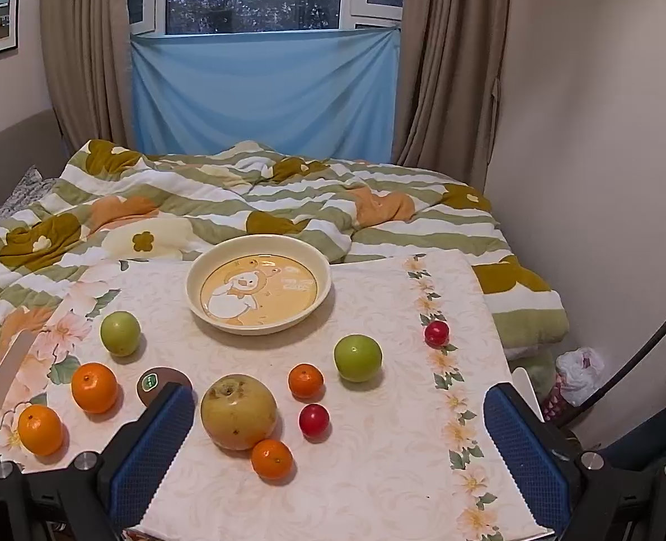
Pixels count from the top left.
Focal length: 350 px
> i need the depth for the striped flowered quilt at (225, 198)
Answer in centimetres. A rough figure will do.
Approx. 104 centimetres
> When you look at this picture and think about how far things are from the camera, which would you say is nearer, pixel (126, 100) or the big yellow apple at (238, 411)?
The big yellow apple at (238, 411)
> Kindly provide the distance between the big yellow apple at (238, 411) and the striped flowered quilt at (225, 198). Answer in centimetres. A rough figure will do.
Approx. 88 centimetres
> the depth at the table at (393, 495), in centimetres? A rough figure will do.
Approx. 26 centimetres
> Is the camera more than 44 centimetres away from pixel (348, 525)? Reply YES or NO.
NO
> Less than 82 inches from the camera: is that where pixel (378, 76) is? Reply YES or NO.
YES
